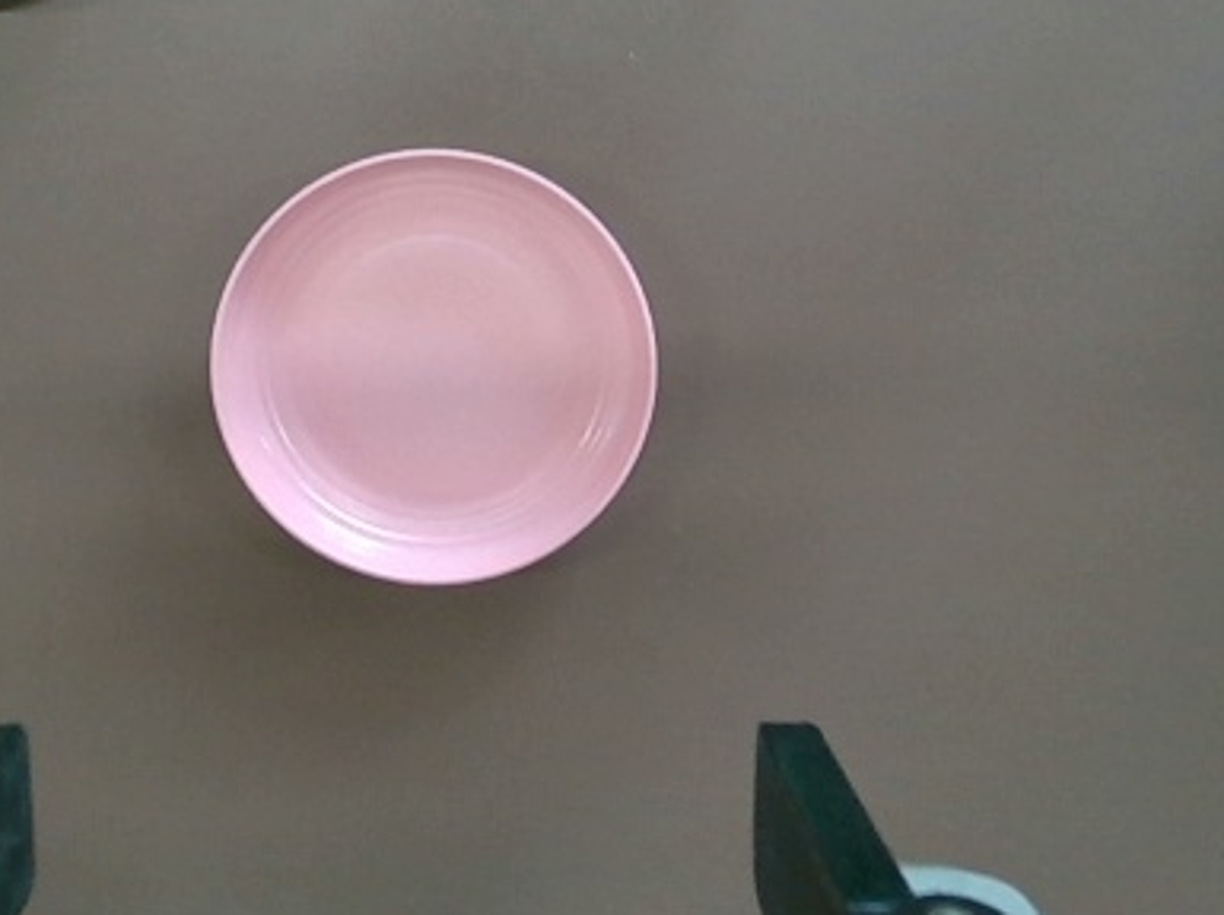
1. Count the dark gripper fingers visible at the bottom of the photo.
Two gripper fingers.
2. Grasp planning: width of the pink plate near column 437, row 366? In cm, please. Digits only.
19.8
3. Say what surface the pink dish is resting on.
On a plain grayish-brown surface.
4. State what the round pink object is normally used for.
It is normally used for holding or serving food.
